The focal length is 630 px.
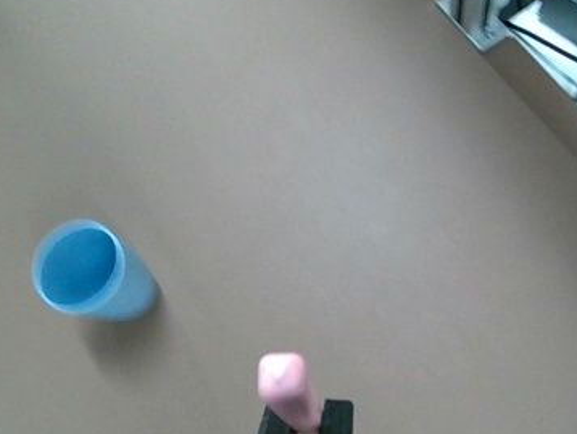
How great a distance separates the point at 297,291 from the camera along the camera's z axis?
1.997 feet

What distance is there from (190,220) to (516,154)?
1.105 ft

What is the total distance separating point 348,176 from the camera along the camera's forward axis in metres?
0.633

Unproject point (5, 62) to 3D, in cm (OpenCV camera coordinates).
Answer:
(-32.7, -18.1, 75.8)

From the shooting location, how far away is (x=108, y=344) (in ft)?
2.071

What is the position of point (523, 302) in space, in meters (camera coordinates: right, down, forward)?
(0.218, 0.079, 0.560)

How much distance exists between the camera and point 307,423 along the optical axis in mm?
143

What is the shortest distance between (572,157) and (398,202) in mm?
179

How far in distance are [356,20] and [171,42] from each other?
21.2 centimetres

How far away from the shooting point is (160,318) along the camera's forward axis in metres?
0.629

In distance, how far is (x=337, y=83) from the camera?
66.8 cm

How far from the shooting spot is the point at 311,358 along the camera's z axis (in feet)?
1.923

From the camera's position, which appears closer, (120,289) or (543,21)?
(120,289)

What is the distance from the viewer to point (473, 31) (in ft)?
2.130

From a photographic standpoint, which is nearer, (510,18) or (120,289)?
(120,289)

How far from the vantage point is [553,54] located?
62.9cm

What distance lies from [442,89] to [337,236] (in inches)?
7.54

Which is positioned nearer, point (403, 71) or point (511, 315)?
point (511, 315)

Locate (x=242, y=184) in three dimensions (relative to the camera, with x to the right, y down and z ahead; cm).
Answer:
(-4.6, -3.3, 65.4)

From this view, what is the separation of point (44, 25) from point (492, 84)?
52.4 centimetres

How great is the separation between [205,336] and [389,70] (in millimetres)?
333
